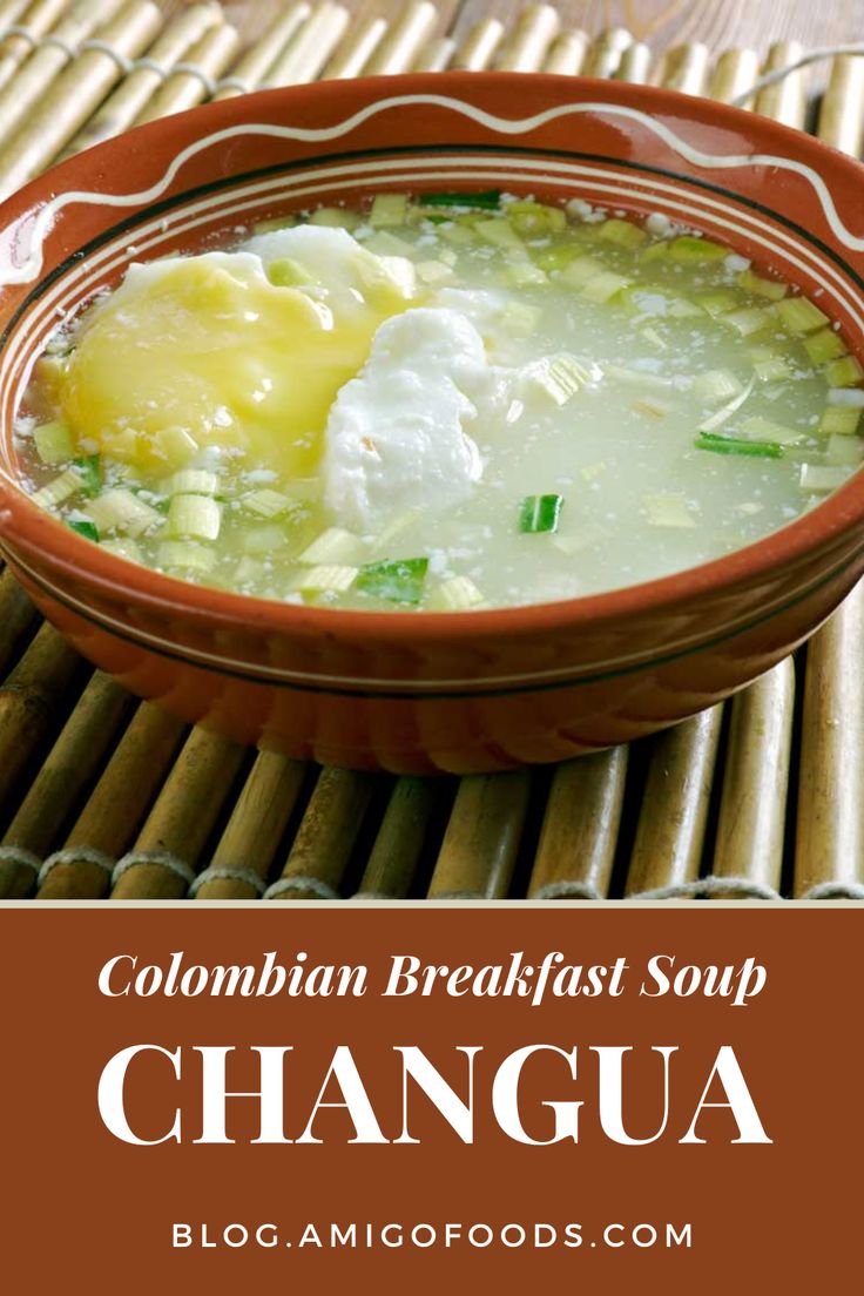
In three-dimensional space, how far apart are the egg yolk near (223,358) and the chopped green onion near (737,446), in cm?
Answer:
Straight line: 9.3 centimetres.
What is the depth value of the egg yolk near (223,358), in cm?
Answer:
Roughly 44.0 centimetres.
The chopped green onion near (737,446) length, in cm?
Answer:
That's around 1.5 centimetres.
